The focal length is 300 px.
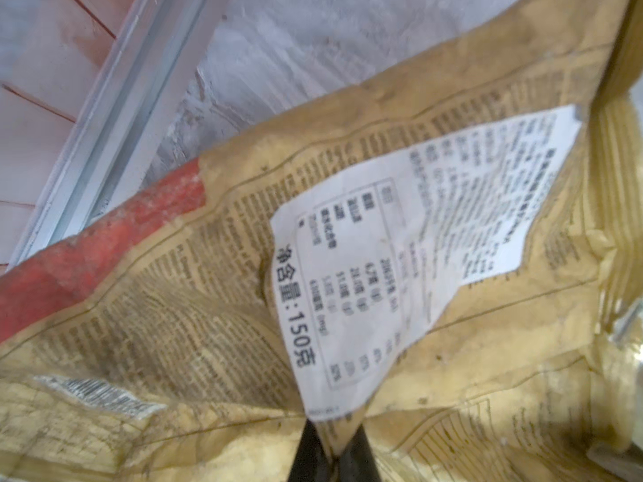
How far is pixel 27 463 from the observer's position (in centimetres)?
9.7

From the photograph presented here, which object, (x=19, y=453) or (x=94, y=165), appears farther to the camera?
(x=94, y=165)

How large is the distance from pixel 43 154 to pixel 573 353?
1.080 feet

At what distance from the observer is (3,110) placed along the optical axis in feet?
0.613

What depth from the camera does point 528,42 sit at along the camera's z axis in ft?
0.203

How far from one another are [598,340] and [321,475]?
0.116 metres

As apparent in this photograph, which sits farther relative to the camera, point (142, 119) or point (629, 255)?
point (142, 119)

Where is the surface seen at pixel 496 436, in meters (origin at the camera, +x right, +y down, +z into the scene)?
(0.071, 0.074, 0.116)

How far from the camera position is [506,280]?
99 mm

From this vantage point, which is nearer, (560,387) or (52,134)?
(560,387)

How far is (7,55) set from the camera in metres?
0.177

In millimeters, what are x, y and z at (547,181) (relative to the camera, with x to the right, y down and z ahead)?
(57, -14, 74)

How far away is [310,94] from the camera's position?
0.194 meters

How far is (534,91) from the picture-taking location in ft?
0.204

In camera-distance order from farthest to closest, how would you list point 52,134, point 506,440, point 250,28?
point 52,134 → point 250,28 → point 506,440

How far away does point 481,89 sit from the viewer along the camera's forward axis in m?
0.063

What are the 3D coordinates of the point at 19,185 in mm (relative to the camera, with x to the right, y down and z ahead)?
(-206, -35, 214)

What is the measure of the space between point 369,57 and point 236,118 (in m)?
0.092

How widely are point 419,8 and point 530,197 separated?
17.2 cm

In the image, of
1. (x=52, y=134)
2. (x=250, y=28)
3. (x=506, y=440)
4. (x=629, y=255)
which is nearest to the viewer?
(x=629, y=255)

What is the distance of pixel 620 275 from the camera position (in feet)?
0.326

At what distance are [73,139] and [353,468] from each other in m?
0.271
